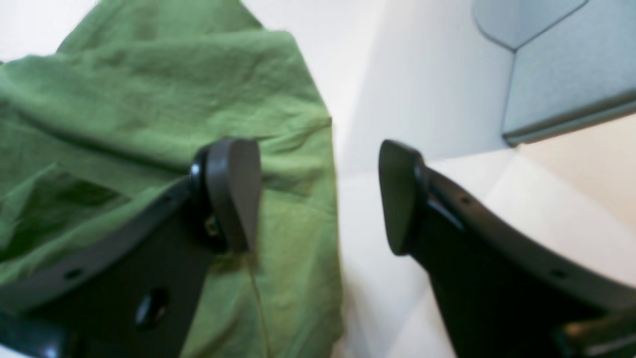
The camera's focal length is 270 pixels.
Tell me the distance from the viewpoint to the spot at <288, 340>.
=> 197 mm
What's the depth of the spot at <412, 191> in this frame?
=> 83 mm
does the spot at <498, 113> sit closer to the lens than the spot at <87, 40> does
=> no
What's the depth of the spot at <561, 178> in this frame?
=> 293 mm
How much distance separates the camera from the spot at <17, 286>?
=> 49 mm
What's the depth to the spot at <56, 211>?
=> 167 mm
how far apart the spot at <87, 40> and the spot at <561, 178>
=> 451 mm
